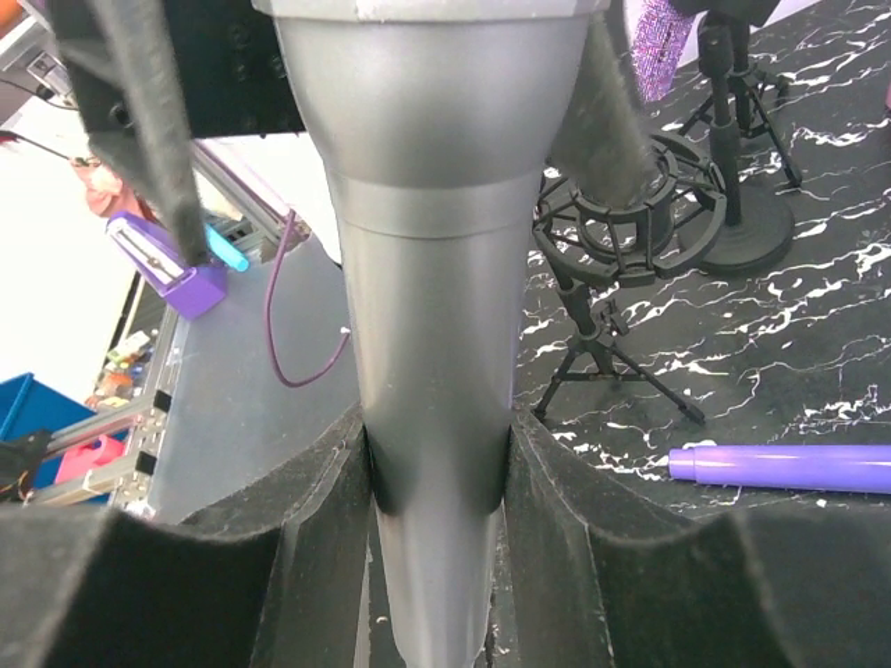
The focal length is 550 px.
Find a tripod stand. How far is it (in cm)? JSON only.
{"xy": [746, 80], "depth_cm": 55.8}
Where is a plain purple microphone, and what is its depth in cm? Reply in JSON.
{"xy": [787, 466], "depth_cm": 41.3}
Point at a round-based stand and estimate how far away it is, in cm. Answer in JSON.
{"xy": [749, 247], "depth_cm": 54.2}
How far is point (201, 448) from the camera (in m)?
0.787
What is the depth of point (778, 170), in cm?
59.2
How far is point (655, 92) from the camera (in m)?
0.434
